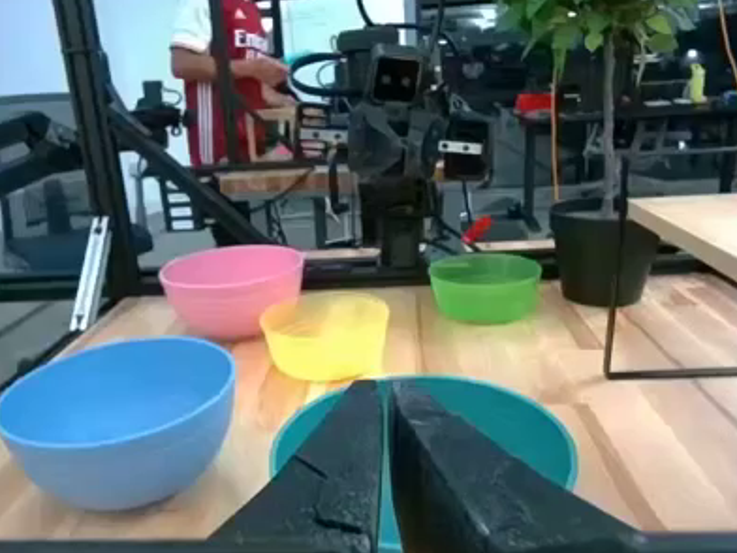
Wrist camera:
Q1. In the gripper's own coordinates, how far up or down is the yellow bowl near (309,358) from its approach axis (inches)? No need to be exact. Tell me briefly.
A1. The gripper should go 6 in down.

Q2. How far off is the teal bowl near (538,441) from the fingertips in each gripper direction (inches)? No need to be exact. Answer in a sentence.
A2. Move the gripper 4 in right, 4 in down and 7 in forward.

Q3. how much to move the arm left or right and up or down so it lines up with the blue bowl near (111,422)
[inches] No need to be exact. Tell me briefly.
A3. Translate 7 in left and 7 in down.

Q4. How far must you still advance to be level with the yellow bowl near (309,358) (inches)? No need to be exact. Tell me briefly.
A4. 15 in forward.

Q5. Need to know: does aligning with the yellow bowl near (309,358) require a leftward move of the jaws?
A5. yes

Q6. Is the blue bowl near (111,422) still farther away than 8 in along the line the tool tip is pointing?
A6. yes

